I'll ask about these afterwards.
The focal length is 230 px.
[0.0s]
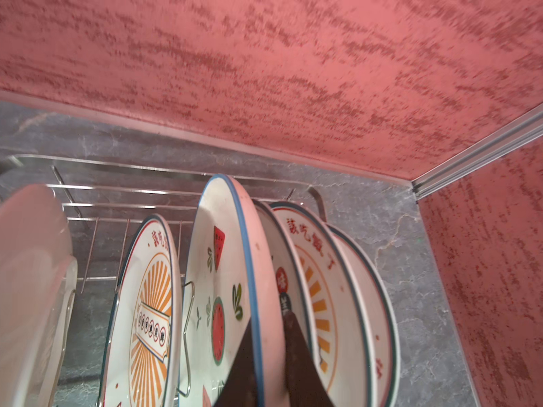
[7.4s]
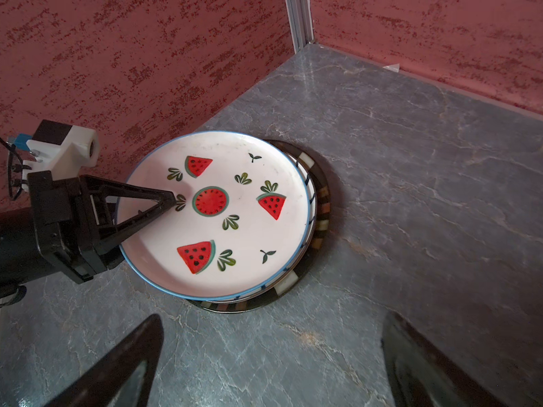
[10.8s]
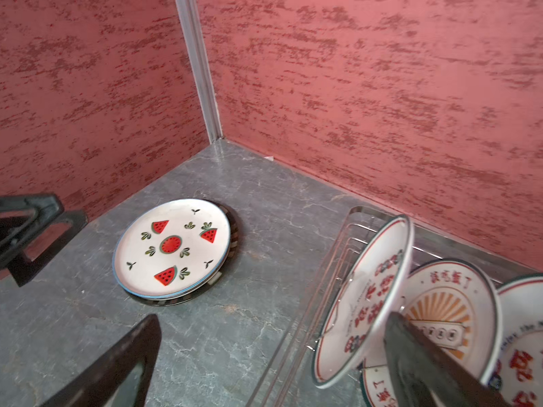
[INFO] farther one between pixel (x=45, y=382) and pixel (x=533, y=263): Pixel (x=533, y=263).
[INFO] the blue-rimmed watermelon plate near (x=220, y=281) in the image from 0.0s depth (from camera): 166 mm.
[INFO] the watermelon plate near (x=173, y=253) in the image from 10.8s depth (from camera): 419 mm.
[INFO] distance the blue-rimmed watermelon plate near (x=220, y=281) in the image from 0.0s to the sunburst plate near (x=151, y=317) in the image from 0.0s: 71 mm.
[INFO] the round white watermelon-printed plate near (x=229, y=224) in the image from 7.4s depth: 266 mm.
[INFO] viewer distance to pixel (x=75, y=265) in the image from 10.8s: 447 mm.
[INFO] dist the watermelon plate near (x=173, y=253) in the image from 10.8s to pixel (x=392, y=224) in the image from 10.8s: 363 mm.
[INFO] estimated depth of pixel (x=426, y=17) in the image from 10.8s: 314 mm.
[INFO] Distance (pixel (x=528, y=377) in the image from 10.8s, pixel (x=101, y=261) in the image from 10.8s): 625 mm.
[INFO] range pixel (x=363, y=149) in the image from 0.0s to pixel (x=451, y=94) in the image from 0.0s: 149 mm.
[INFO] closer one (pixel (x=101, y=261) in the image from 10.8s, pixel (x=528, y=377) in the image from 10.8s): Pixel (x=528, y=377) in the image from 10.8s.
